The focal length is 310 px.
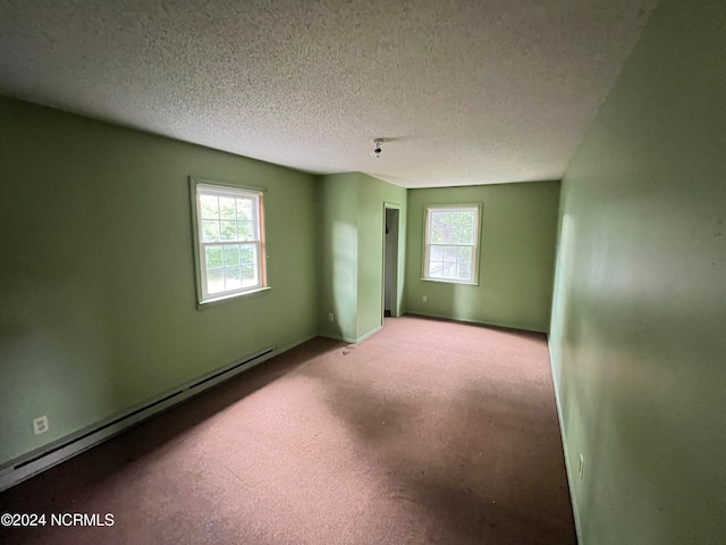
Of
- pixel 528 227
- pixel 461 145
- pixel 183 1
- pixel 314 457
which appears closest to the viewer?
pixel 183 1

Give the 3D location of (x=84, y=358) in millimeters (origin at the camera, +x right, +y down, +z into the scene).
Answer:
(-1972, 606, 2193)

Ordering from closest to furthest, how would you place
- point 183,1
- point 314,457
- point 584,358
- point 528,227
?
point 183,1 → point 584,358 → point 314,457 → point 528,227

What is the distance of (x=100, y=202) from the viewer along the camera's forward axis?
2227 millimetres

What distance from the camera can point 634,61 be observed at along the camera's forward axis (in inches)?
48.9

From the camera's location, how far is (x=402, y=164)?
138 inches

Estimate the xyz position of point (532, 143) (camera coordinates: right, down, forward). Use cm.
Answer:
(144, -110, 264)

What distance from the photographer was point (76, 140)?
2.09m

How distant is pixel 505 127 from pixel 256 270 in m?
2.86

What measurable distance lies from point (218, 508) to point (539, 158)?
12.7 ft

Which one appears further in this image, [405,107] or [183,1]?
[405,107]

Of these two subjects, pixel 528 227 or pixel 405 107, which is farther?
pixel 528 227

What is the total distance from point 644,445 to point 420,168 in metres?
3.34

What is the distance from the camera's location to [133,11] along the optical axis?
3.60 ft

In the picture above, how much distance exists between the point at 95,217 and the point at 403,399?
286 cm

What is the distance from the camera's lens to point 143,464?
2.06 meters

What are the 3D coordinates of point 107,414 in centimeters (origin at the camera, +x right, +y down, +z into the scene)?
(-192, 107, 233)

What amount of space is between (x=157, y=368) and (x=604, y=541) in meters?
3.05

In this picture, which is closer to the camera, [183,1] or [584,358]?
[183,1]

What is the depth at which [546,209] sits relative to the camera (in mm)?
4617

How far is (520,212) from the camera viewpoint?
4781 mm

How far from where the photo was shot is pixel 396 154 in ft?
10.1

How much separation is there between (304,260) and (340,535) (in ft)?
10.3
